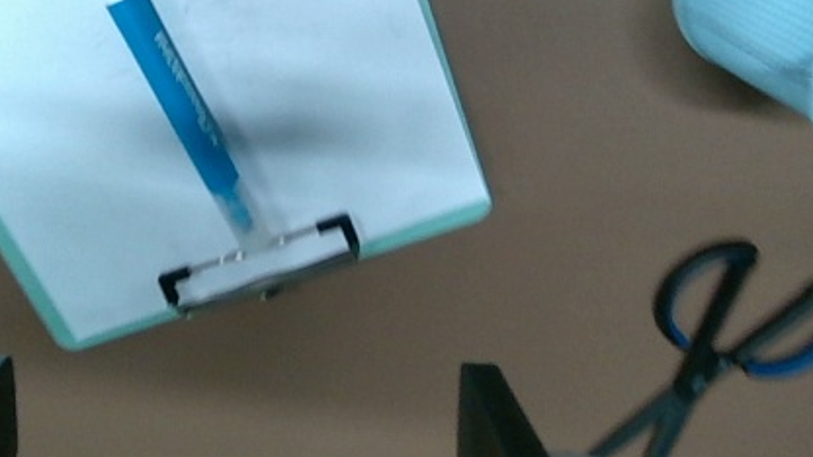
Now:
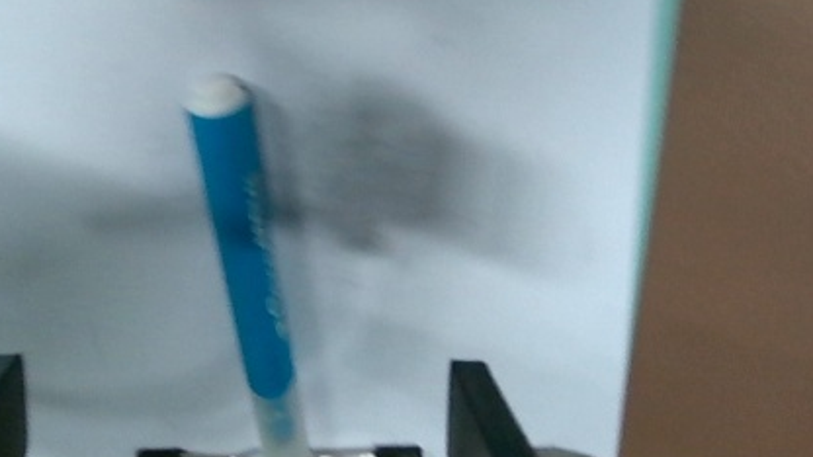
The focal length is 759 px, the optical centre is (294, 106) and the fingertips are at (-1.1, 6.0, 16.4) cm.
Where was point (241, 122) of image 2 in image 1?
out of view
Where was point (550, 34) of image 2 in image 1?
out of view
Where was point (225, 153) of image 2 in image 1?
[135, 23]
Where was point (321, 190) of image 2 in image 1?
[211, 40]
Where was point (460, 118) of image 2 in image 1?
out of view
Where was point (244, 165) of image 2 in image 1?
[152, 29]
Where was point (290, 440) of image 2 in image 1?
[251, 227]
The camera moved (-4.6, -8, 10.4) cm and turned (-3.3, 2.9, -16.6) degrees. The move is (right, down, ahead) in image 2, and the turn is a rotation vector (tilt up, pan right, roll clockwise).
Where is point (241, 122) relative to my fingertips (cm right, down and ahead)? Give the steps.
Match in image 1: out of view, so can't triangulate
Estimated depth ~ 19.0 cm
Right of the camera = (x - centre x) * depth / focal length = (241 - 294) * 19.0 / 759 = -1.3 cm
Down from the camera = (y - centre y) * depth / focal length = (122 - 106) * 19.0 / 759 = 0.4 cm
Offset = (right, down, depth) - fingertips = (-1.3, 0.4, 19.0) - (-1.1, 6.0, 16.4) = (-0.2, -5.6, 2.6) cm
Between the fingers? no
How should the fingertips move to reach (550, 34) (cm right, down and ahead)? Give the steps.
Match in image 1: out of view, so can't triangulate
Estimated depth ~ 18.8 cm
Right of the camera = (x - centre x) * depth / focal length = (550 - 294) * 18.8 / 759 = 6.3 cm
Down from the camera = (y - centre y) * depth / focal length = (34 - 106) * 18.8 / 759 = -1.8 cm
Offset = (right, down, depth) - fingertips = (6.3, -1.8, 18.8) - (-1.1, 6.0, 16.4) = (7.4, -7.8, 2.4) cm
Between the fingers? no
